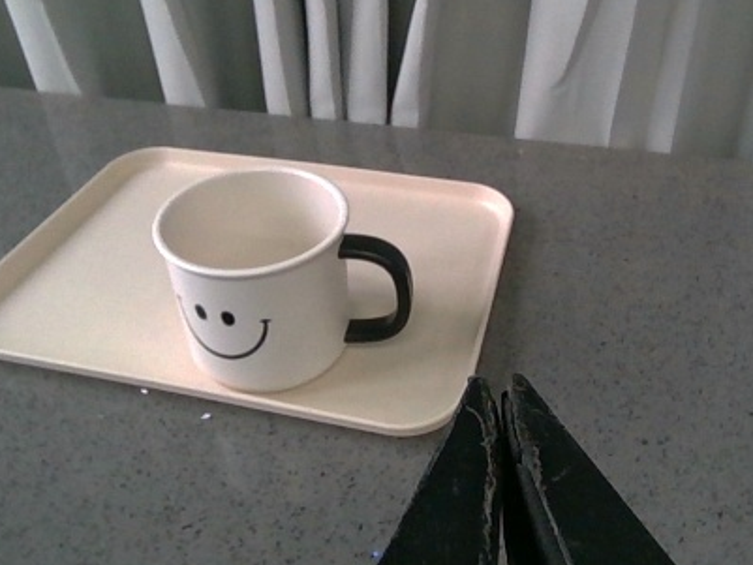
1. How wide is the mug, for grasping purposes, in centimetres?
10.5
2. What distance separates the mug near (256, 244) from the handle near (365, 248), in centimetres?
8.2
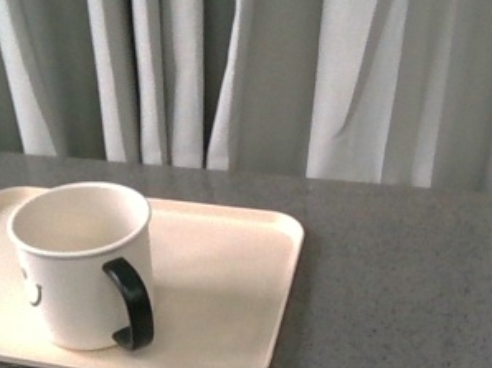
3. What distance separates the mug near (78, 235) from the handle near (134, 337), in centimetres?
10.6
